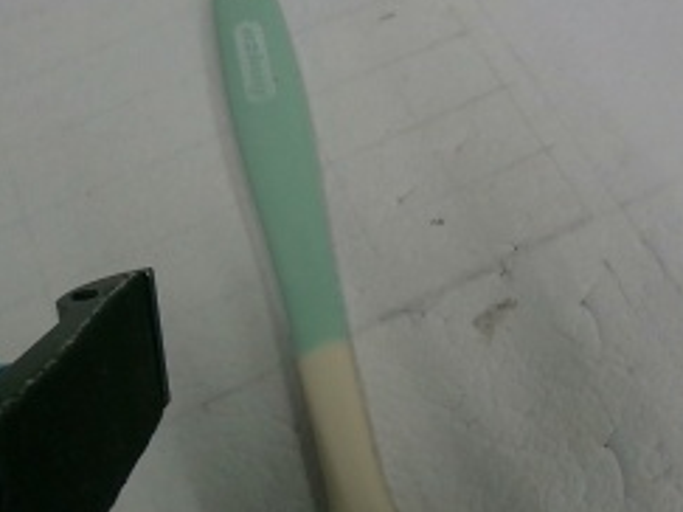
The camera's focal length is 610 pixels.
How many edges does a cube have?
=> A cube has 12 edges.
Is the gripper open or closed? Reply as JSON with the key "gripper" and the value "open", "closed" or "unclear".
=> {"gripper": "unclear"}
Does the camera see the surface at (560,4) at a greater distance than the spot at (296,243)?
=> yep
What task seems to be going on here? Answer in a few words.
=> Possibly picking up a utensil
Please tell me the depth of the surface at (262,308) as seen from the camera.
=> That's 13.6 cm.
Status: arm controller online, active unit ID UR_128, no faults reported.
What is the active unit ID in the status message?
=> UR_128
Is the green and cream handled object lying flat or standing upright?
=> Lying flat
